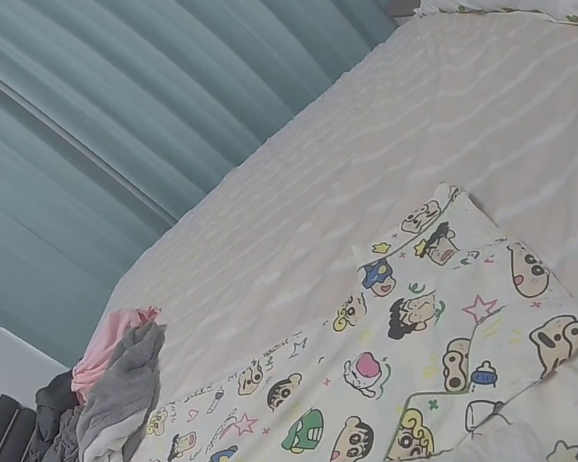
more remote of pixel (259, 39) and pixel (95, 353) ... pixel (259, 39)
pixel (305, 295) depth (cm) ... 48.0
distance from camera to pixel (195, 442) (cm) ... 39.8
